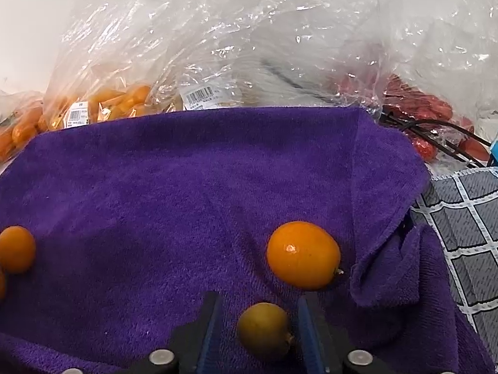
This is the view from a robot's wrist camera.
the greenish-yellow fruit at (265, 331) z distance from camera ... 11.8 cm
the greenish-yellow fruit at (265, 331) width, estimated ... 2.3 cm
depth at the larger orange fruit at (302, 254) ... 13.8 cm
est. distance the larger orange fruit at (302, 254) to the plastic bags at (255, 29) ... 18.2 cm
